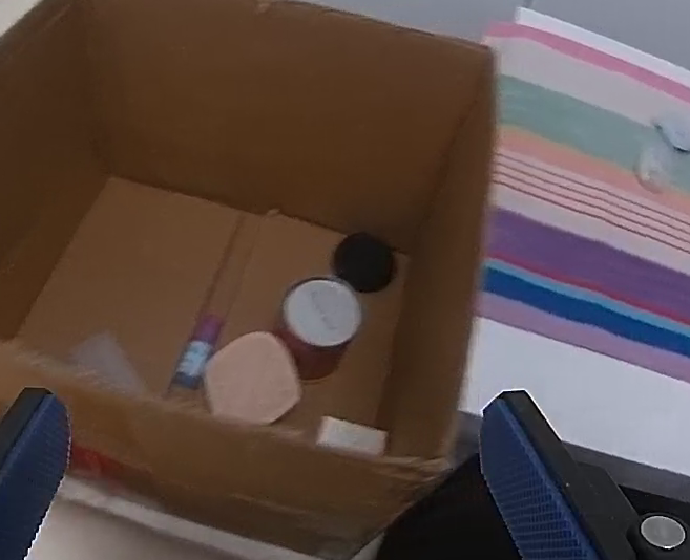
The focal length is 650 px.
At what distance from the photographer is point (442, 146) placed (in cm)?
44.4

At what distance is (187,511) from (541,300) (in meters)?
0.30

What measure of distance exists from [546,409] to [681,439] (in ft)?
0.39

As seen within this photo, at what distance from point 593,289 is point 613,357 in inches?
2.41

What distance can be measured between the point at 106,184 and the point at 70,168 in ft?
0.21

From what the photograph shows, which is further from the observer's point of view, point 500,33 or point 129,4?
point 500,33

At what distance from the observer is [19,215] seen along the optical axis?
42.1 cm

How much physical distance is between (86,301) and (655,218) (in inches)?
19.89

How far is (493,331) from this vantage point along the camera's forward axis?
1.544 ft

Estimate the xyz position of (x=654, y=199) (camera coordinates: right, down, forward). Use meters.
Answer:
(0.301, -0.072, 0.571)

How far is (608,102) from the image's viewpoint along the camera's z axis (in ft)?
2.12

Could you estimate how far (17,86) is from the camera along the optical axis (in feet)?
1.18

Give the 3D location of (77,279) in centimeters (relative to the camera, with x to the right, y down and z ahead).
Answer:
(-21.1, 0.2, 48.1)

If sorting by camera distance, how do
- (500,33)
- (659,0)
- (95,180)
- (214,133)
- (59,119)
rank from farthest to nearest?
(659,0)
(500,33)
(95,180)
(214,133)
(59,119)

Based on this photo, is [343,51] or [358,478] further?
[343,51]

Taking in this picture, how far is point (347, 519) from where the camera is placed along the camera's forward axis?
30.3cm

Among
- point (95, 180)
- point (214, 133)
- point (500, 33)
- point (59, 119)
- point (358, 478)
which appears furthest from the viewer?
point (500, 33)

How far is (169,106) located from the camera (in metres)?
0.47

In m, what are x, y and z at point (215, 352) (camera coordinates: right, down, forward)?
(-0.093, 0.054, 0.461)

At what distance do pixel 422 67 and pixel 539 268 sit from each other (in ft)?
0.65

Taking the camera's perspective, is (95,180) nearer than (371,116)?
No

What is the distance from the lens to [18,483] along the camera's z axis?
85mm

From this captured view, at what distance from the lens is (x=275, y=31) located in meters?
0.40
